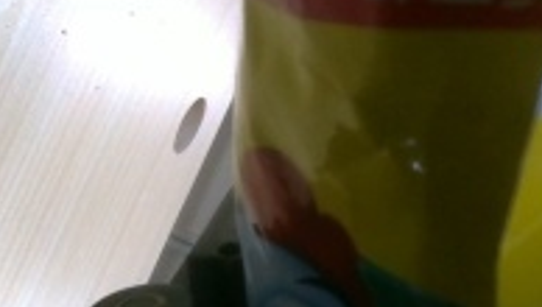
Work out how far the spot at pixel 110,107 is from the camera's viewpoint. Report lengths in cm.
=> 31.9 centimetres
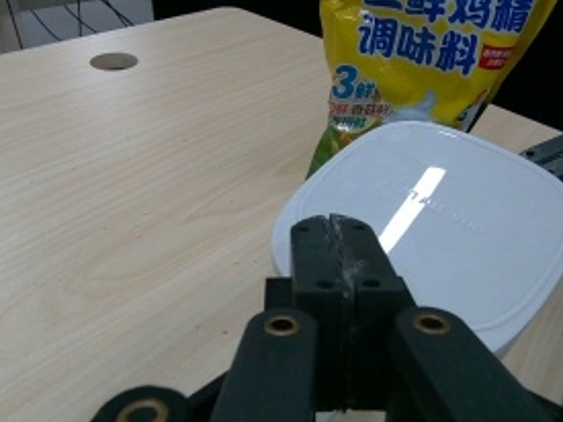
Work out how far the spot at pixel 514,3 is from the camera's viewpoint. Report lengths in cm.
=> 23.7 centimetres
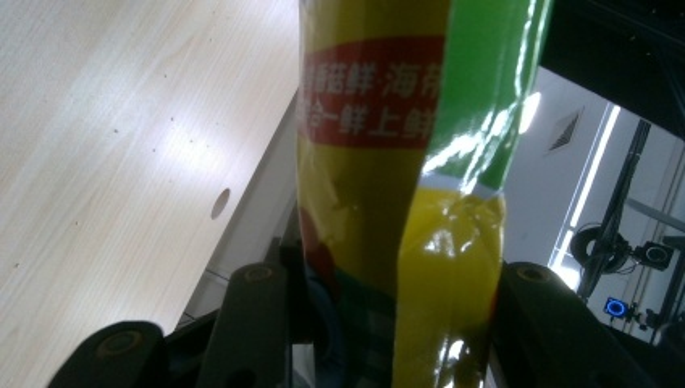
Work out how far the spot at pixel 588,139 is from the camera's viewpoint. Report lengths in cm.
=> 237.7 centimetres
